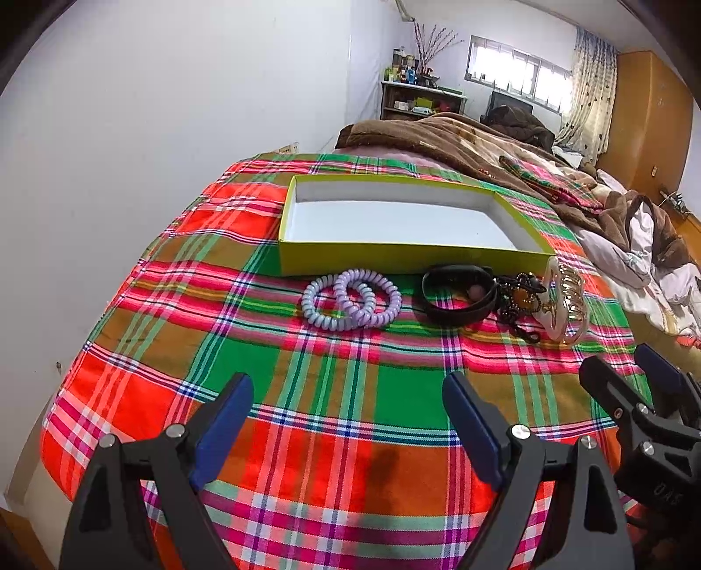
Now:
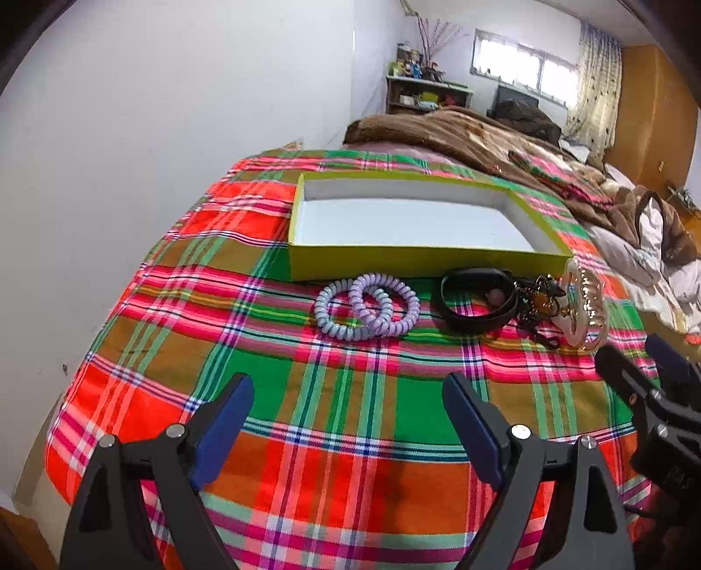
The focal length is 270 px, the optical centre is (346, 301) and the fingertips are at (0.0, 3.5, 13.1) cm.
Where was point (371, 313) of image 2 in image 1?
[354, 305]
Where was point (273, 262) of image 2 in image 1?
[264, 259]
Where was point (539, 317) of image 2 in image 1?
[520, 312]
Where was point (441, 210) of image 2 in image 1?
[428, 212]
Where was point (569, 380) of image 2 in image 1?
[550, 373]
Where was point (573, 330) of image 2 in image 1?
[554, 325]
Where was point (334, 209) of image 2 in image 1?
[324, 210]
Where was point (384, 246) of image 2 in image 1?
[368, 243]
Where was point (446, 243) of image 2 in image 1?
[429, 241]
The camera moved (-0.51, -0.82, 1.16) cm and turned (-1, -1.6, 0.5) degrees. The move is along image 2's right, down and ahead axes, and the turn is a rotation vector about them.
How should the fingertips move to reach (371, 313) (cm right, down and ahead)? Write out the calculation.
Same point in image 1: (354, 305)
Lens distortion: small
Corrected for the turn = (354, 305) rotated by (1, 1.6, -0.5) degrees = (362, 300)
Shift in y = 300 − 313 = -13 px
Pixels from centre = 300 − 301 = -1 px
Depth = (focal length × move down − pixels from centre × move ahead) ÷ shift = (270 × (-0.82) − (-1) × 1.16) ÷ (-13) = (-221.4 − (-1.16)) ÷ (-13) = -220.24 ÷ (-13) = 16.9 cm
Right of the camera = (x − centre x) × depth ÷ focal length = (371 − 346) × 16.9 ÷ 270 = 1.6 cm
Down from the camera = (y − centre y) × depth ÷ focal length = (313 − 301) × 16.9 ÷ 270 = 0.8 cm
Offset = (right, down, depth) − fingertips = (1.6, 0.8, 16.9) − (0.0, 3.5, 13.1) = (1.6, -2.7, 3.8) cm
Between the fingers? no
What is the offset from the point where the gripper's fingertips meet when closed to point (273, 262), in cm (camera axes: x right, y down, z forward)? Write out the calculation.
Same point in image 1: (264, 259)
Lens distortion: small
Corrected for the turn = (264, 259) rotated by (1, 1.6, -0.5) degrees = (272, 255)
Shift in y = 255 − 262 = -7 px, too small to triangulate
Depth by eye ≈ 22.0 cm
Right of the camera ≈ -6.1 cm
Down from the camera ≈ -3.3 cm
Offset = (right, down, depth) − fingertips = (-6.1, -3.3, 22.0) − (0.0, 3.5, 13.1) = (-6.1, -6.8, 8.9) cm
Between the fingers? no
